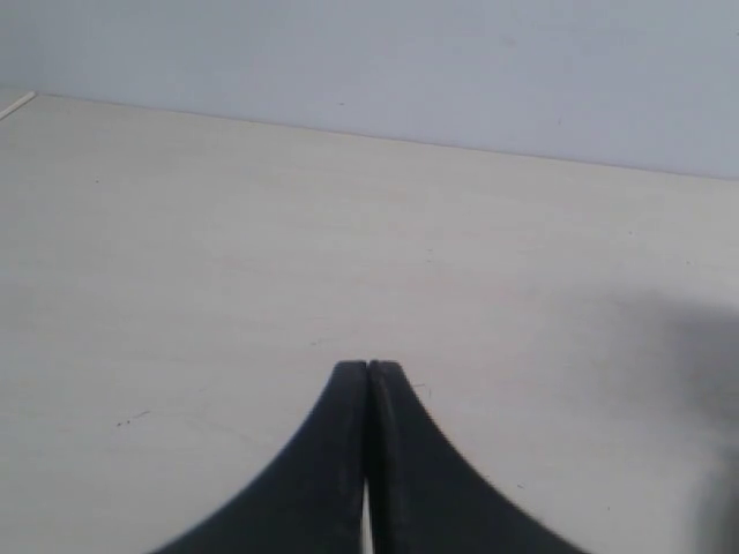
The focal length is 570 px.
[request] How do the spot at (543, 353) and the spot at (19, 169) compare, which is closer to the camera?
[reply] the spot at (543, 353)
[request] Can you tell how far the spot at (456, 319) is from the camera? No need to be exact.
[reply] 41 centimeters
[request] closer to camera: the spot at (475, 466) or the spot at (407, 195)?
[reply] the spot at (475, 466)
[request] How far off is the spot at (733, 178) from the spot at (475, 466)? No need to be exact.
[reply] 55 centimeters
[request] Guess how far the spot at (733, 178) is from the lens. No need to be exact.
[reply] 66 centimeters
